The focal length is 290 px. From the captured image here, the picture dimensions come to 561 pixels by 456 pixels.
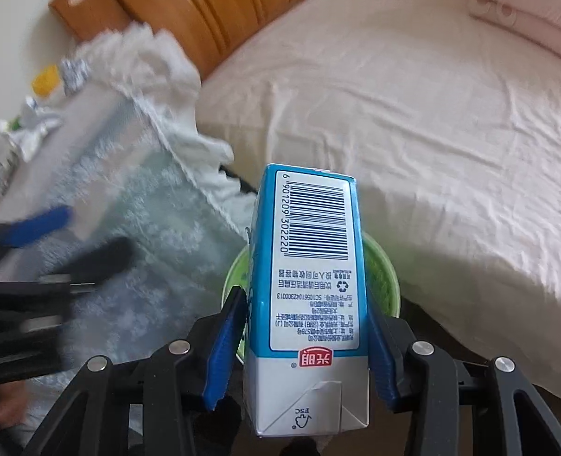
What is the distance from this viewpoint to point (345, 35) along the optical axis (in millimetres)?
670

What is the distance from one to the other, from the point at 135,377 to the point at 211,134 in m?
0.644

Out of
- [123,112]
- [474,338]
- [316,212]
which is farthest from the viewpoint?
[474,338]

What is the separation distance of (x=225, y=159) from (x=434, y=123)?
0.413m

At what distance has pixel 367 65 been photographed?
0.596 m

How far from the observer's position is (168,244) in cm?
38.0

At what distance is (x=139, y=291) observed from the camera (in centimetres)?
39.5

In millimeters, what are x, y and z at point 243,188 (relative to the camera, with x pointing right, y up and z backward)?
(-78, 84, -600)

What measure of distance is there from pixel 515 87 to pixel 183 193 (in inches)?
30.60

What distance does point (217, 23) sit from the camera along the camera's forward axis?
26.35 inches

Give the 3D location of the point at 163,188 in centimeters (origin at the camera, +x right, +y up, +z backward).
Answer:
(-15.0, 5.0, -34.4)

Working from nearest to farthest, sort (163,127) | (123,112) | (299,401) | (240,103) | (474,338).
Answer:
(299,401) < (123,112) < (163,127) < (474,338) < (240,103)

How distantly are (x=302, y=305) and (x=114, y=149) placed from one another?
28.1 centimetres

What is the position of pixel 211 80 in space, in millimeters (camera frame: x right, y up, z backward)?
(-204, 423, -729)

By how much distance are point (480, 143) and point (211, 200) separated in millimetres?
504

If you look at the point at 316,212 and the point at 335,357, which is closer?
the point at 335,357

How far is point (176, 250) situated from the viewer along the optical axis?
0.396m

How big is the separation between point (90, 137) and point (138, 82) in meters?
0.083

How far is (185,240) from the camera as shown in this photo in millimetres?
402

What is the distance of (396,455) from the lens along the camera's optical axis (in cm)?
64.9

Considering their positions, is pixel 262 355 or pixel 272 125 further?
pixel 272 125

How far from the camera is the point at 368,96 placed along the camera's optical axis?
0.553m

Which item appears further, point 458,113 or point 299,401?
point 458,113
